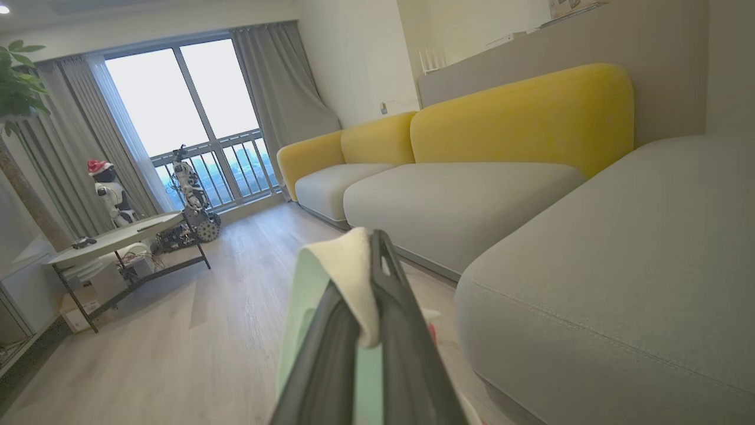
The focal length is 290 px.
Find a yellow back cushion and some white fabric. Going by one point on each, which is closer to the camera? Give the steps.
Yellow back cushion: at (554, 118), depth ≈ 110.8 cm
White fabric: at (321, 188), depth ≈ 211.1 cm
Comparison: 110.8 < 211.1
Closer: yellow back cushion
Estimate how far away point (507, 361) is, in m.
0.534
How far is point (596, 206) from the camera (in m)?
0.664
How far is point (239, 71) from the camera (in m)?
3.318
